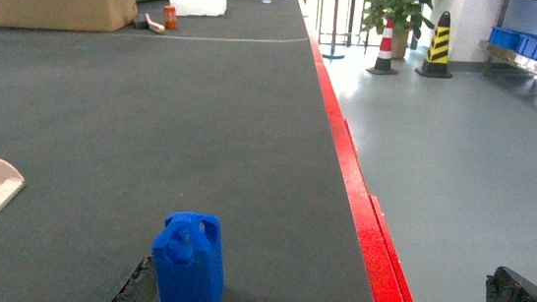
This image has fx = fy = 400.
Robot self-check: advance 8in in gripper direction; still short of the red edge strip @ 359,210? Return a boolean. True
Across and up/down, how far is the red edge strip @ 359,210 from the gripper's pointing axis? 92mm to the right and 228mm down.
